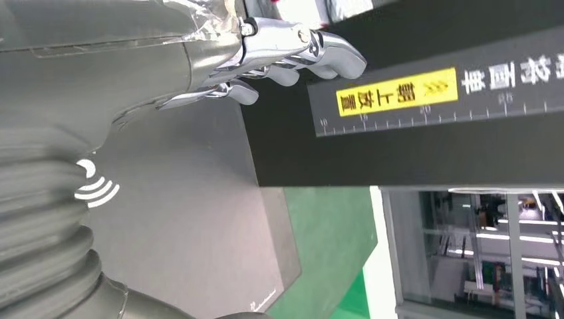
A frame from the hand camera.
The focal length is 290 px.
Along the camera's viewing axis, the point at x=239, y=171 is 28.4 cm out.
Along the camera's viewing axis, the point at x=347, y=139 is 23.0 cm out.
Along the camera's viewing axis, the point at x=224, y=197 is 26.8 cm out.
Along the camera's viewing axis, the point at x=115, y=160 is 19.1 cm out.
Along the camera's viewing axis, the point at x=111, y=150 is 18.9 cm out.
Along the camera's viewing axis, the point at x=156, y=286 is 20.8 cm out.
The point at x=347, y=139 and the point at x=239, y=171 sit about 11.3 cm from each other.
